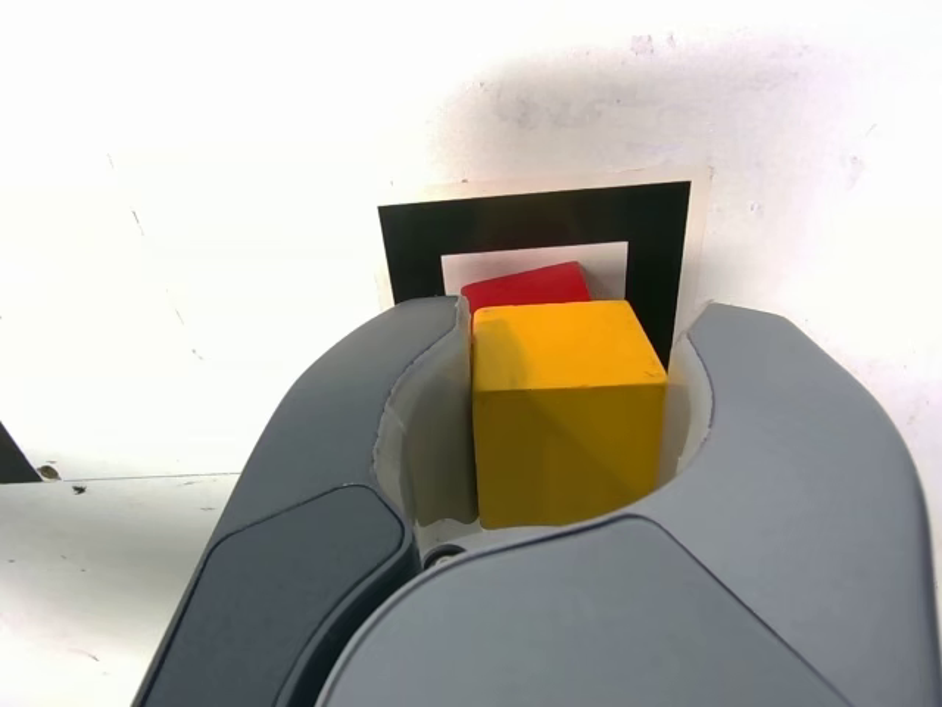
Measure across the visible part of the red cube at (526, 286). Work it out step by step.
True size: about 4.0 cm
Edges: (463, 294), (584, 280)
Size in pixels = sqrt((584 - 463)^2 + (294 - 280)^2) = 122 px
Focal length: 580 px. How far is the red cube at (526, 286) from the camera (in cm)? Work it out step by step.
Distance from the camera = focal length * true size / size in pixels = 580 * 4.0 / 122 = 19.0 cm
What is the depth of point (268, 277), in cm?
19.5
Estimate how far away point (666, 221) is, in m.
0.182
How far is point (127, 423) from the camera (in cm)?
23.1
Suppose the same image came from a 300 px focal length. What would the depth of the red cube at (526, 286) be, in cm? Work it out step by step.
Distance from the camera = focal length * true size / size in pixels = 300 * 4.0 / 122 = 9.8 cm
